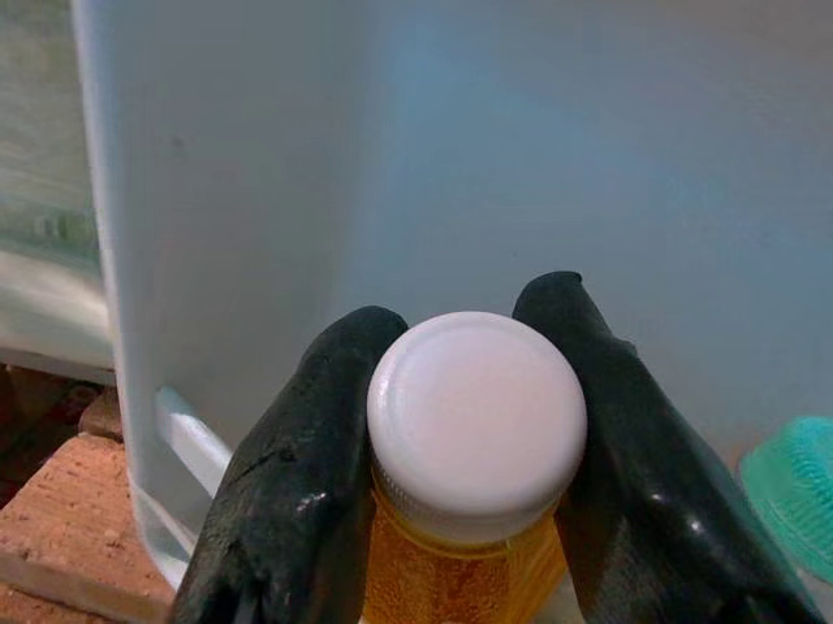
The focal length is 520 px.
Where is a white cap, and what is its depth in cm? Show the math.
Pixel: (478, 419)
Edge pixels: (457, 314), (499, 540)
Size in the image = sqrt((499 - 457)**2 + (540 - 314)**2) = 230 px
Real size ~ 3.0 cm
Distance from the camera = focal length * real size / size in the image = 520 * 3.0 / 230 = 6.8 cm
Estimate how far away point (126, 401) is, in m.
0.18
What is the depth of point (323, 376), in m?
0.07
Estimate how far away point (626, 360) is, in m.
0.07
